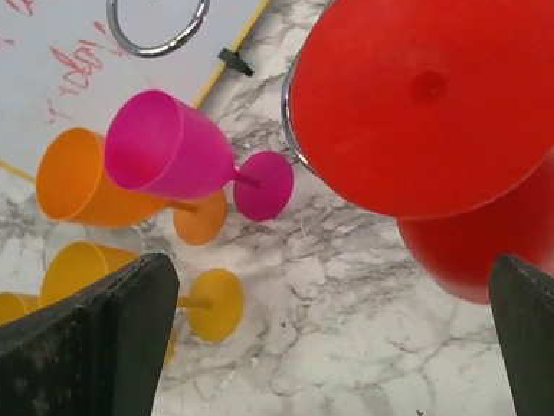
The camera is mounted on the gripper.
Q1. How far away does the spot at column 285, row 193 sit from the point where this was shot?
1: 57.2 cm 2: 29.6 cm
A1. 1

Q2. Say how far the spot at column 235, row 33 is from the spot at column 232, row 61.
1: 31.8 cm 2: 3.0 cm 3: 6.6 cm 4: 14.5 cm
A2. 2

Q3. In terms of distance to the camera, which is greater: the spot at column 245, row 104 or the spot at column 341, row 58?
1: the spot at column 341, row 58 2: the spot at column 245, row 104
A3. 2

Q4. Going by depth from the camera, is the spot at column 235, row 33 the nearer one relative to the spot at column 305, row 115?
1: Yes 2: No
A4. 2

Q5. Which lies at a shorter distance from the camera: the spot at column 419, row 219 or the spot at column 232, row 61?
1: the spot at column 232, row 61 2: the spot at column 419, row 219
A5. 2

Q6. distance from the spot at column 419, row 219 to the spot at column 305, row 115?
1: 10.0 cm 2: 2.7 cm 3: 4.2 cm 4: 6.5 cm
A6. 3

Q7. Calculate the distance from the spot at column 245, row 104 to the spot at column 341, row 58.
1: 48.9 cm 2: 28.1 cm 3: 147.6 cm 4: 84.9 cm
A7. 1

